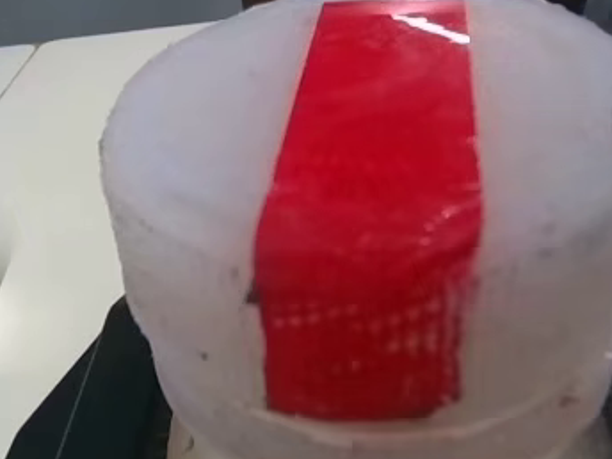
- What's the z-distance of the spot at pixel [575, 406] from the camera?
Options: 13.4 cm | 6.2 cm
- 6.2 cm
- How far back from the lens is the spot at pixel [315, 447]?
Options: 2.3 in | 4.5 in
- 2.3 in
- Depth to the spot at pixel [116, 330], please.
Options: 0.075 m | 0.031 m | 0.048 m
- 0.075 m
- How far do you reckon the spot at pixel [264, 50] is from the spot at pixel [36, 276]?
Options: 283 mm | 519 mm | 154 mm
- 283 mm
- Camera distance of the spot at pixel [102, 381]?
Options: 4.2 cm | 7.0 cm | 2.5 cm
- 7.0 cm
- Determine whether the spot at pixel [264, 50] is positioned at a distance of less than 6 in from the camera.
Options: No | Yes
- Yes
